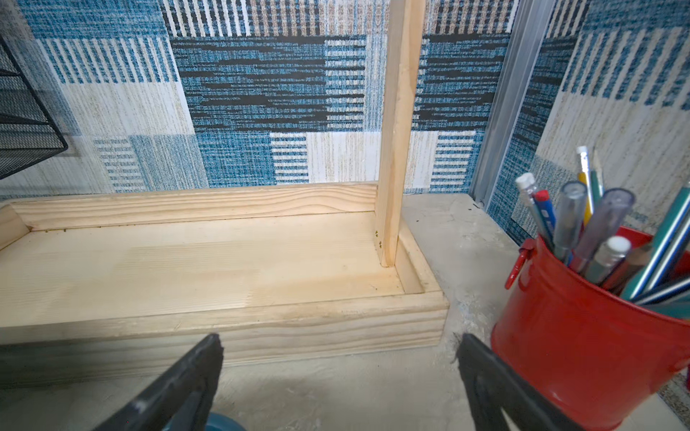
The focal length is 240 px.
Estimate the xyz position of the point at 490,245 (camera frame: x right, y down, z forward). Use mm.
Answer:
(216, 43, 350)

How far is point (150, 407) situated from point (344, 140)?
0.45 m

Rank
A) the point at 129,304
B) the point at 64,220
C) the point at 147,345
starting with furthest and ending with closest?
the point at 64,220, the point at 129,304, the point at 147,345

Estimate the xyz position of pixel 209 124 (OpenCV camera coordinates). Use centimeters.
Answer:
(-24.9, -15.8, 45.8)

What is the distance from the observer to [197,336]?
190 mm

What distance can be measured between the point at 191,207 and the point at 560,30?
588 mm

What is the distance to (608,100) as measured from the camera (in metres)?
0.28

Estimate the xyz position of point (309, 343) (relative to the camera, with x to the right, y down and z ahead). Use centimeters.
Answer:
(-2.7, 10.4, 20.8)

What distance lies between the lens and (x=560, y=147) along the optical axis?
338 mm

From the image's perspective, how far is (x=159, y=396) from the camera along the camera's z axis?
2.55 inches

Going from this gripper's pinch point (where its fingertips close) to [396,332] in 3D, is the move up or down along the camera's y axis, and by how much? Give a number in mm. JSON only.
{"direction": "down", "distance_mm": 46}

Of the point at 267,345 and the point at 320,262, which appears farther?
the point at 320,262

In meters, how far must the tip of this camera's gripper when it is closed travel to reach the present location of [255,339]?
0.13

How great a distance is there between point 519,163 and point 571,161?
0.09 metres

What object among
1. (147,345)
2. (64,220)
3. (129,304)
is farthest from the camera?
(64,220)

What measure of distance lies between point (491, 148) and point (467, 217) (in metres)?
0.14

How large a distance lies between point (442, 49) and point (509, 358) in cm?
42.0

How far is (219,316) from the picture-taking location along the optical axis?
0.20 m

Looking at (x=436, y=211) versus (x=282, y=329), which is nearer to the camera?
(x=282, y=329)

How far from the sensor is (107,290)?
280mm

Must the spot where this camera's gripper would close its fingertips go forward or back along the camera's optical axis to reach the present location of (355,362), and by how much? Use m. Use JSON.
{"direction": "forward", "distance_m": 0.122}

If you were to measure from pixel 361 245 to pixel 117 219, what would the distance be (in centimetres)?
38.3

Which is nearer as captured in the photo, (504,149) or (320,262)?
(320,262)

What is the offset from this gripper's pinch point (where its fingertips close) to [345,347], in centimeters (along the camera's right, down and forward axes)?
(0.4, 6.0, 12.0)

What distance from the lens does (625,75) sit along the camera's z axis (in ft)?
0.85

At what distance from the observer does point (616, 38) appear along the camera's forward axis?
0.877 ft

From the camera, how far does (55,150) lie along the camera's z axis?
0.44 metres
